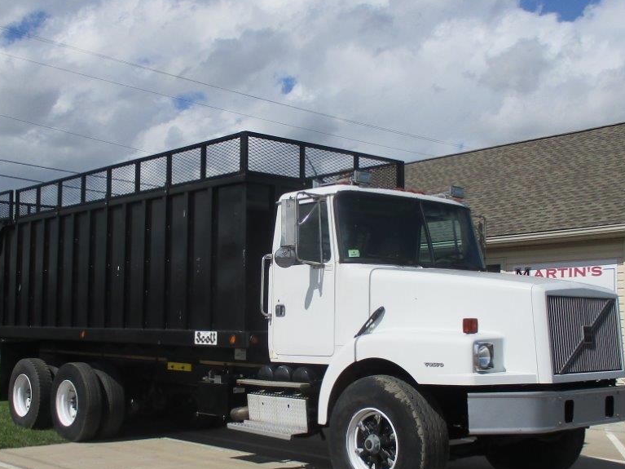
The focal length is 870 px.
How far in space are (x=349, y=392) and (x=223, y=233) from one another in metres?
2.62

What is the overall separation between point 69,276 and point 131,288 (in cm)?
170

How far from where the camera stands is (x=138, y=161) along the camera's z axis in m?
11.0

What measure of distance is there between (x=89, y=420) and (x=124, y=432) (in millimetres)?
1434

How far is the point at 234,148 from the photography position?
31.1 ft

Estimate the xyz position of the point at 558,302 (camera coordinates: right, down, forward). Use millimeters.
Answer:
(2064, 570, 7385)

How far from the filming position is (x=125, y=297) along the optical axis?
10891 millimetres

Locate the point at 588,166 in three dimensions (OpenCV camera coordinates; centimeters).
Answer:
(564, -137, 1810)

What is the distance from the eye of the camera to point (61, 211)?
40.5 ft

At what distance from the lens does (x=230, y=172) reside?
9.49m

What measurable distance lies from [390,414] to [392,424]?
82mm

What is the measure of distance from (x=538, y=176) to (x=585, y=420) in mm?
12057

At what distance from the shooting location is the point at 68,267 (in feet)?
39.7

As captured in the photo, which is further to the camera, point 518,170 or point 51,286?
point 518,170

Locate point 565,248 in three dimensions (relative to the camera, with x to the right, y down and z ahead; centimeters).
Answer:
(451, 25, 1570)

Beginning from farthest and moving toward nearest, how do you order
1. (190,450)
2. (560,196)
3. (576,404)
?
(560,196) → (190,450) → (576,404)

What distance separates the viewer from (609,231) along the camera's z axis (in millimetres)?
14669

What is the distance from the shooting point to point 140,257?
10.7 metres

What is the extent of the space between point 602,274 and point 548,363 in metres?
8.62

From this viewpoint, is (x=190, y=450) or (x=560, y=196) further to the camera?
(x=560, y=196)

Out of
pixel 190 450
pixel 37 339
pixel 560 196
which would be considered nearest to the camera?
pixel 190 450

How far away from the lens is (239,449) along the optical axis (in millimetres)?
11047

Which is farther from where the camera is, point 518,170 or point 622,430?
point 518,170
